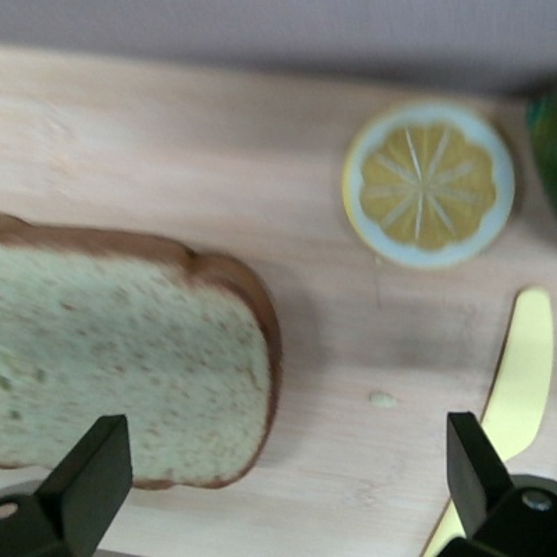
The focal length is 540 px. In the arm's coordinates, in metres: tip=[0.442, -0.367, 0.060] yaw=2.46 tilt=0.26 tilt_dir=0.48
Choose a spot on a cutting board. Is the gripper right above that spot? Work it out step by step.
Cutting board: at (212, 159)
Where the gripper would land: (309, 329)
Error right in the image ≈ -0.034 m
Error up in the image ≈ 0.068 m
Image right, in the arm's axes = (cos(yaw), sin(yaw)) = (cos(2.46), sin(2.46)) = (-0.777, 0.630)
Image up, in the arm's axes = (-sin(yaw), cos(yaw)) = (-0.630, -0.777)
Move = error right · image right + error up · image up = -0.034 · (-0.777, 0.630) + 0.068 · (-0.630, -0.777) = (-0.016, -0.074) m
Target = tip + move = (0.442, -0.367) + (-0.016, -0.074) = (0.426, -0.441) m
Length of the move = √((-0.016)² + (-0.074)²) = 0.076 m
Lined up (within 0.02 m)? 0.076 ≥ 0.02, so no
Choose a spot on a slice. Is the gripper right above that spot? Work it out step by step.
Slice: at (57, 327)
Where the gripper would land: (309, 329)
Error right in the image ≈ -0.095 m
Error up in the image ≈ 0.005 m
Image right, in the arm's axes = (cos(yaw), sin(yaw)) = (cos(2.46), sin(2.46)) = (-0.777, 0.630)
Image up, in the arm's axes = (-sin(yaw), cos(yaw)) = (-0.630, -0.777)
Move = error right · image right + error up · image up = -0.095 · (-0.777, 0.630) + 0.005 · (-0.630, -0.777) = (0.071, -0.064) m
Target = tip + move = (0.442, -0.367) + (0.071, -0.064) = (0.513, -0.431) m
Length of the move = √(0.071² + (-0.064)²) = 0.096 m
Lined up (within 0.02 m)? 0.096 ≥ 0.02, so no
